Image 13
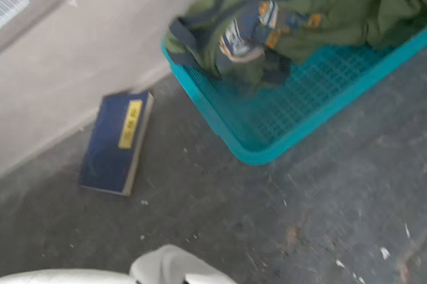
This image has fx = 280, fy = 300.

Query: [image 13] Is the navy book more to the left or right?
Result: left
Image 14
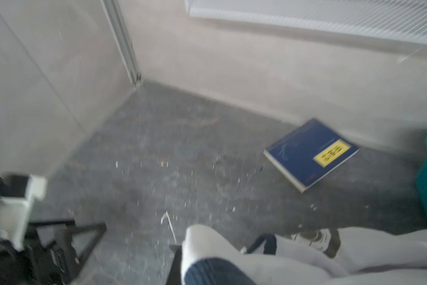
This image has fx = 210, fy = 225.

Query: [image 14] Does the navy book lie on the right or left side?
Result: right
